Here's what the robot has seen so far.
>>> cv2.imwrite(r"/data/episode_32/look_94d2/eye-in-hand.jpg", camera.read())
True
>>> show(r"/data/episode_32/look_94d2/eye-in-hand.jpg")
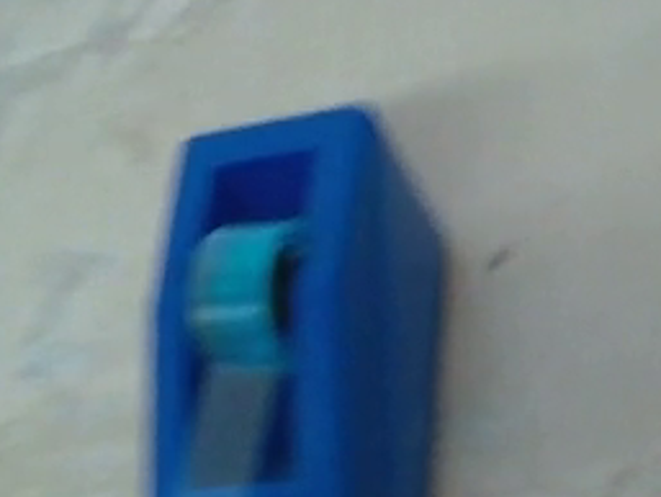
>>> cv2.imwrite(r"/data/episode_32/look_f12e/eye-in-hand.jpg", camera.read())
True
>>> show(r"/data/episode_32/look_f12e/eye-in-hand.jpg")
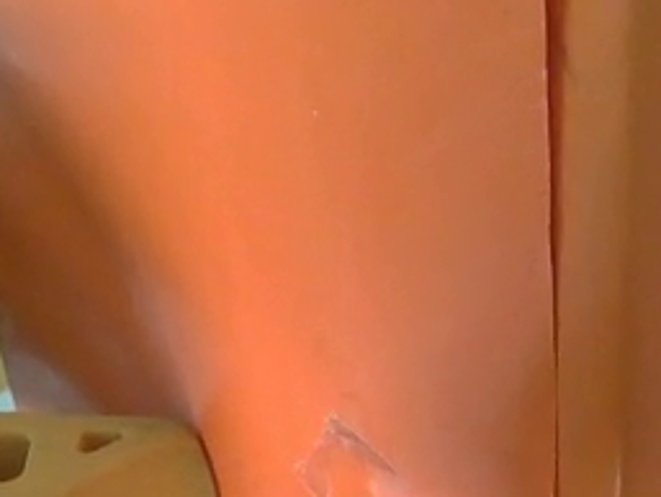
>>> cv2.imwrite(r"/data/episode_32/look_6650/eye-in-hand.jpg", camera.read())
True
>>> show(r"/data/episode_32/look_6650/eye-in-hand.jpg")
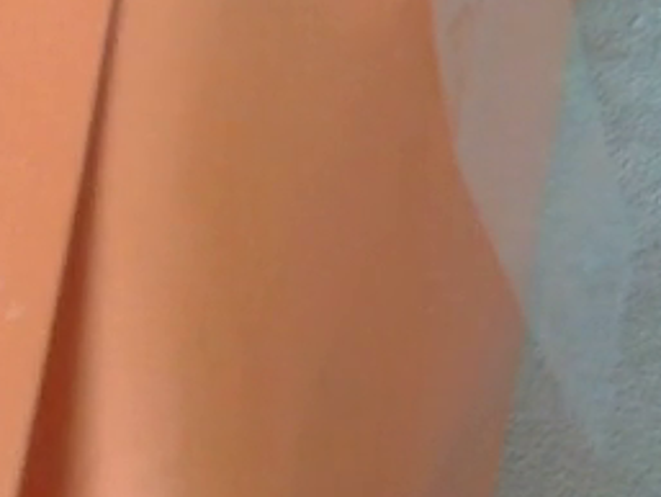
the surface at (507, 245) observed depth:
10.4 centimetres
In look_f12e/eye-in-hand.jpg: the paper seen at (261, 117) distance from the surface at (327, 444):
3.7 centimetres
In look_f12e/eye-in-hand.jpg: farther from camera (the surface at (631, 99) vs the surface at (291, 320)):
the surface at (291, 320)
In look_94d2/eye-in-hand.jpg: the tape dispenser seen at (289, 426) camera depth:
23.7 centimetres
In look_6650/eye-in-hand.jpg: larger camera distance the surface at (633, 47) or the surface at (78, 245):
the surface at (633, 47)
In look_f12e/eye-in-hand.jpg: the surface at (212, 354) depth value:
13.1 centimetres
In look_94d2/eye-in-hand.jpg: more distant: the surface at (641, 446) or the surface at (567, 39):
the surface at (567, 39)
